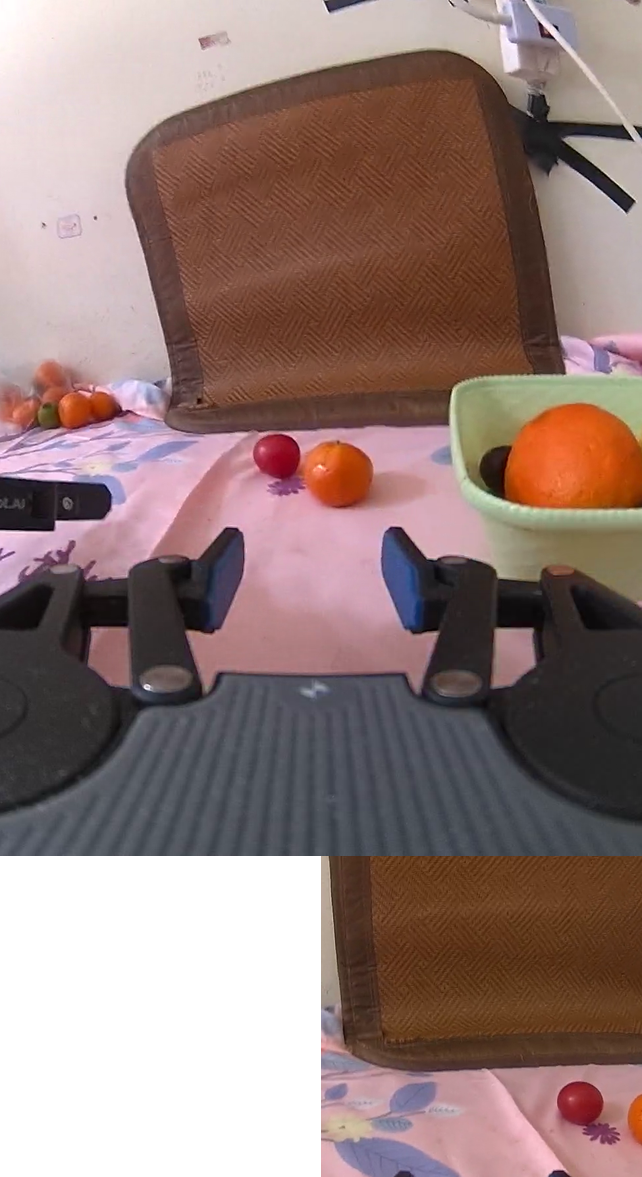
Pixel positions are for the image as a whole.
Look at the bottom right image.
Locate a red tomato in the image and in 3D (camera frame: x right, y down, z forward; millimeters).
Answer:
(581, 1102), at (62, 53, 250)

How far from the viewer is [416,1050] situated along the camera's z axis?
338 mm

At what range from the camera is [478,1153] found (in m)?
0.219

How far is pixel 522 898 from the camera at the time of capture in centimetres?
38.4

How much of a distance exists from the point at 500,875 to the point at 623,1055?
207 mm

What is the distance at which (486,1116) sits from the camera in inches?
10.08

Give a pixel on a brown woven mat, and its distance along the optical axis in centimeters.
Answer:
(509, 901), 38.2 centimeters

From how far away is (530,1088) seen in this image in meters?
0.300

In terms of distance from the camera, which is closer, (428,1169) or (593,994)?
(428,1169)

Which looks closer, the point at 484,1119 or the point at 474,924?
the point at 484,1119

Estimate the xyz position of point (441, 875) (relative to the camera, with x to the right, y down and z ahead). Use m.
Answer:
(-0.036, -0.130, 0.364)

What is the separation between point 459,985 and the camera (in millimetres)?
399

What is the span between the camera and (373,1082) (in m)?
0.294

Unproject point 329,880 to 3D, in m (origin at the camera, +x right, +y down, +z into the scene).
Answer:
(-0.138, -0.129, 0.350)

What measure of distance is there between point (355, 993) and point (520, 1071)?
6.77 inches

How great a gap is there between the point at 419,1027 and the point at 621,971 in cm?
22.4

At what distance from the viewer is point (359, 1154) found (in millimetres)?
206

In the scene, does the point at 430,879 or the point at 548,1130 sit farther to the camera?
the point at 430,879

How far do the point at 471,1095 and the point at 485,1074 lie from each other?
0.123 ft
